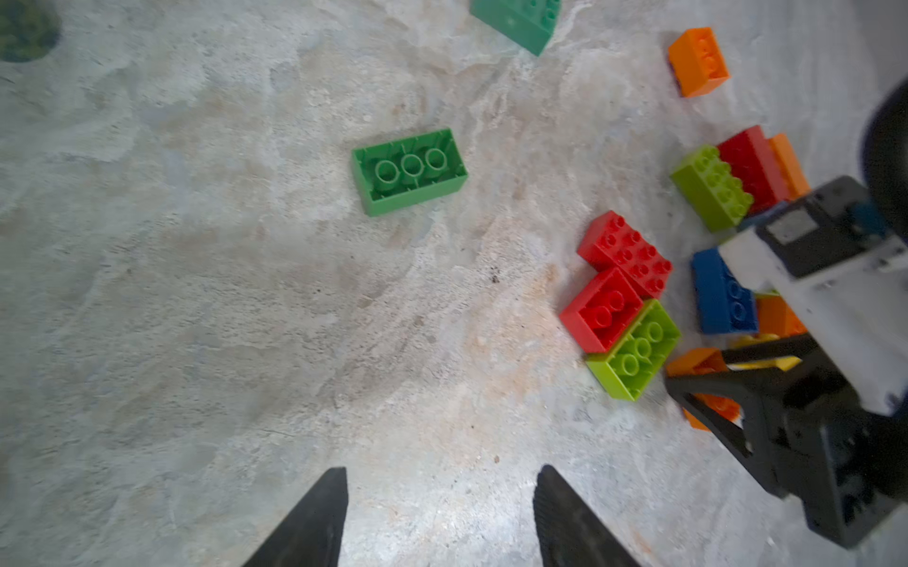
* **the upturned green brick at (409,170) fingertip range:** 0.16 m
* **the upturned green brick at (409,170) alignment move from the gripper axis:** left: 0.02 m, then up: 0.06 m
